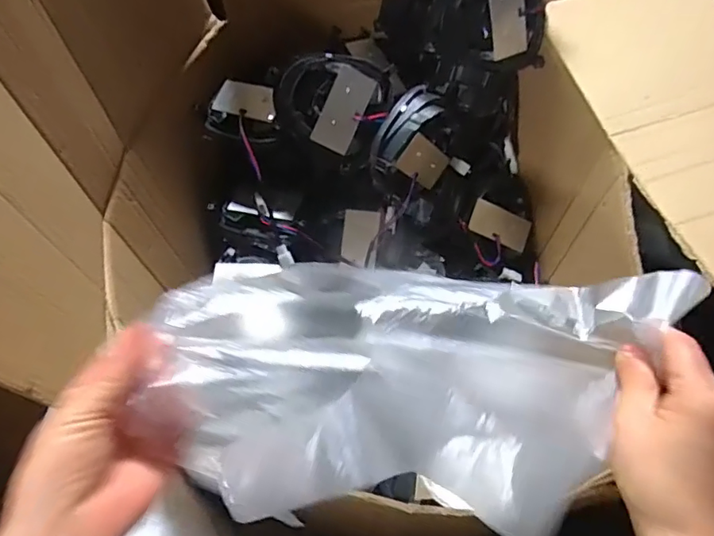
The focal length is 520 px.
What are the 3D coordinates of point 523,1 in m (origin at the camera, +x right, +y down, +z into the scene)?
(0.210, -0.336, 0.659)

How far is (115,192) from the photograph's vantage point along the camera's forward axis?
1.864 feet

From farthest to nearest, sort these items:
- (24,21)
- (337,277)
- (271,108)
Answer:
(271,108) → (24,21) → (337,277)

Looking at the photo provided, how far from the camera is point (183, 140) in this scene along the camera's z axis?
0.689m

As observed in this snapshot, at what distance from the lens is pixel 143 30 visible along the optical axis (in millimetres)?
592

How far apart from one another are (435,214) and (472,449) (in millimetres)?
477

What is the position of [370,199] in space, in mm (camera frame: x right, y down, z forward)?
(19, -99, 751)

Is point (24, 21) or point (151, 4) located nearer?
point (24, 21)

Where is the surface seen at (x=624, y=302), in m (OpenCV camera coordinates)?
(0.181, 0.024, 0.354)

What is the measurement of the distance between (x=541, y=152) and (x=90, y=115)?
579 mm

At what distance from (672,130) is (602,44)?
0.526 ft

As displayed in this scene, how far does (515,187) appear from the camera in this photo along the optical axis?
0.856 m

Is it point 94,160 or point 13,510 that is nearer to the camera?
point 13,510

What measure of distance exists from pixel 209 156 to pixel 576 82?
1.604ft

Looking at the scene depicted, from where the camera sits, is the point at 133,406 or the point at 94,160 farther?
the point at 94,160

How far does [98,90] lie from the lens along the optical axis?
1.764 ft

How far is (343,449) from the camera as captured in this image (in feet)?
0.903

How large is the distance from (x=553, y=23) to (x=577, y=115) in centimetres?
14.2

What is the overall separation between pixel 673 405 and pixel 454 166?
52.0 cm

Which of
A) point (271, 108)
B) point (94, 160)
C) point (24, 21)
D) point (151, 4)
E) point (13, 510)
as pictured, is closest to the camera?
point (13, 510)

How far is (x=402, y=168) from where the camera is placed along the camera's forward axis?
0.655 meters

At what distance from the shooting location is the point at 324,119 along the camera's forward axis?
0.647 metres

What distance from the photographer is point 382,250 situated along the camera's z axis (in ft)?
2.405
